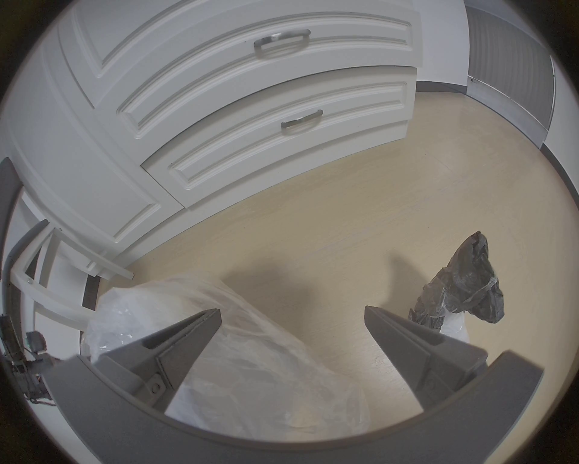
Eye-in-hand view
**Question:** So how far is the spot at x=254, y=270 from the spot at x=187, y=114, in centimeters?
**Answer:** 36.4 centimeters

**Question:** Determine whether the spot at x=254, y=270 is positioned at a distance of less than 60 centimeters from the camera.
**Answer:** Yes

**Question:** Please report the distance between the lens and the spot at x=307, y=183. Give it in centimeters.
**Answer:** 44.5 centimeters

